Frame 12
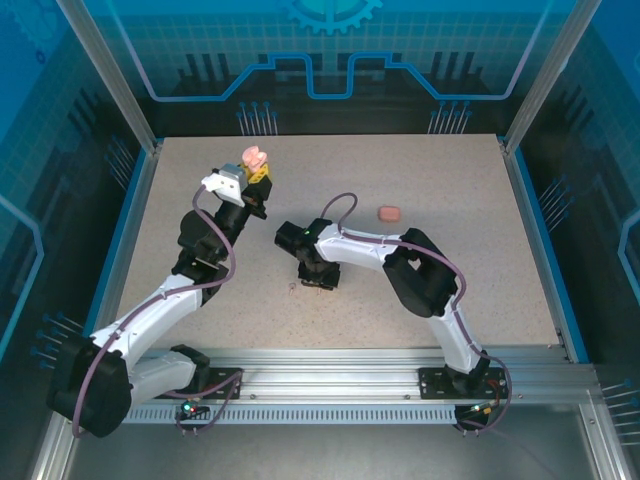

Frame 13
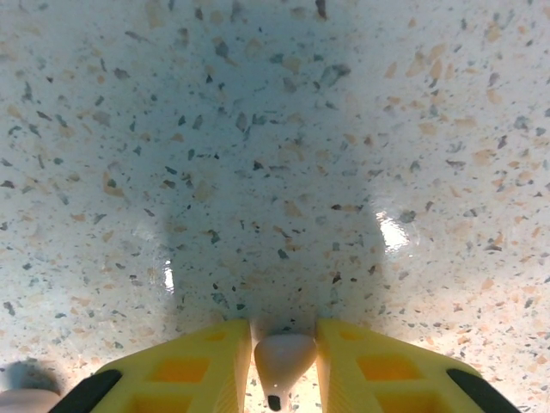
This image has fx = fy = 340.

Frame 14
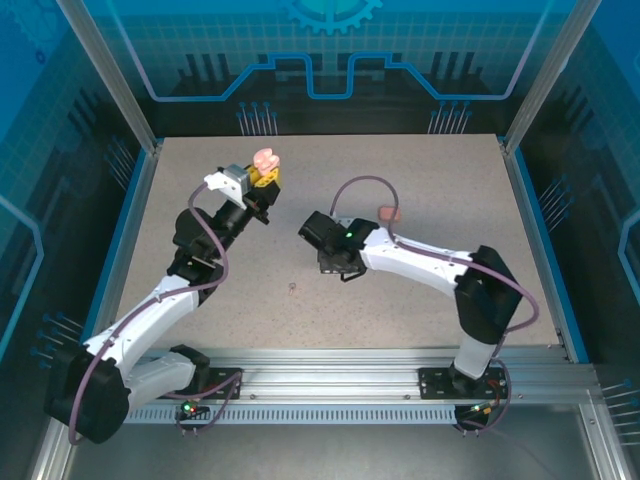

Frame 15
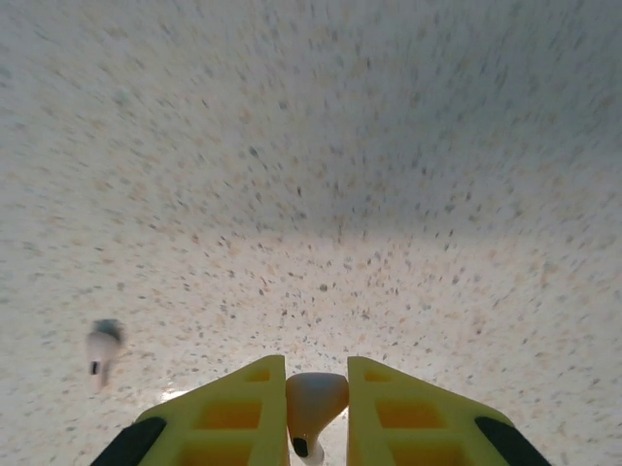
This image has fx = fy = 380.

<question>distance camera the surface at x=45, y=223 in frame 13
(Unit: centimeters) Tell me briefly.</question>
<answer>It's about 7.8 cm away.</answer>
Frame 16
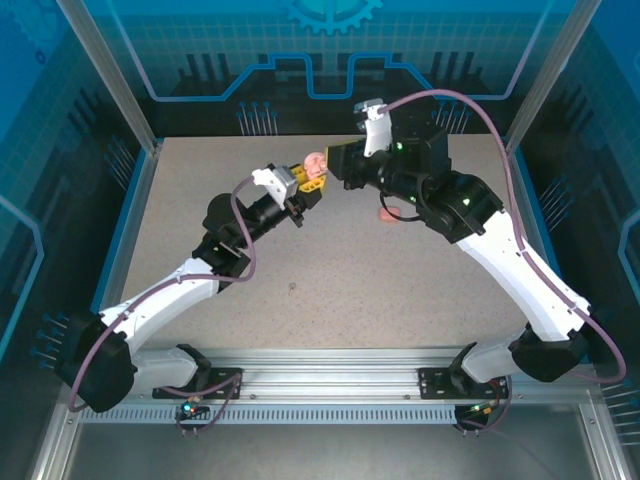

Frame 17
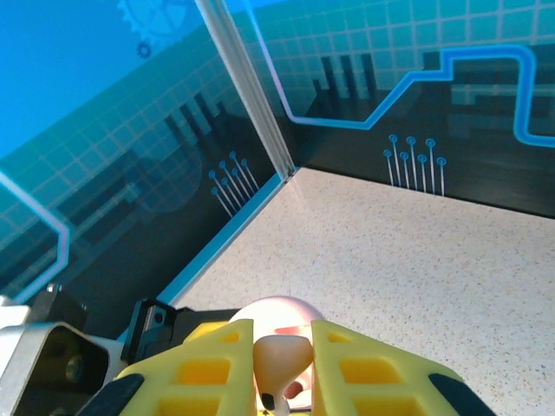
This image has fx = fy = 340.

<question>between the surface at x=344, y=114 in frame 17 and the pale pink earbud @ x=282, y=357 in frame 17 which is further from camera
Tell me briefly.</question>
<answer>The surface at x=344, y=114 in frame 17, it's more distant.</answer>
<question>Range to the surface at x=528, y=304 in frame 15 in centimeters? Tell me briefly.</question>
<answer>Maybe 17.9 cm.</answer>
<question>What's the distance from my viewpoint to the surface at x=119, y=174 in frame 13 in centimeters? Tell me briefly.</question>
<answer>Roughly 7.4 cm from the viewpoint.</answer>
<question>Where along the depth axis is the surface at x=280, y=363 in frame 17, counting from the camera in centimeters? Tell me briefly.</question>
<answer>The surface at x=280, y=363 in frame 17 sits about 8.8 cm away.</answer>
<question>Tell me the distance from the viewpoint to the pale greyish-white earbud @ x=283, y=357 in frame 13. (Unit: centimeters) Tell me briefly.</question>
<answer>Its depth is about 8.5 cm.</answer>
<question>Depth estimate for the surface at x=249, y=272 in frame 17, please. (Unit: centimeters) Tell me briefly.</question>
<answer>The surface at x=249, y=272 in frame 17 sits about 72.5 cm away.</answer>
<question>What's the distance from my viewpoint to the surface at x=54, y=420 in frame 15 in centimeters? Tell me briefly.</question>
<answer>Looks like 20.0 cm.</answer>
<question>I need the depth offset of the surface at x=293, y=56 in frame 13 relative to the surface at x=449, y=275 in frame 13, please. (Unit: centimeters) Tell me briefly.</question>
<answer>Estimated -2.0 cm.</answer>
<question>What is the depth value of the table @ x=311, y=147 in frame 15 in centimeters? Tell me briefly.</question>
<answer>18.3 cm.</answer>
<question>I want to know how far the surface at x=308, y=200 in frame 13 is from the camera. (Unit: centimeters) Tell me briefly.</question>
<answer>The surface at x=308, y=200 in frame 13 sits about 7.7 cm away.</answer>
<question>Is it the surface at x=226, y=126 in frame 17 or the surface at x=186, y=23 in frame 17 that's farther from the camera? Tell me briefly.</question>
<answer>The surface at x=226, y=126 in frame 17 is deeper.</answer>
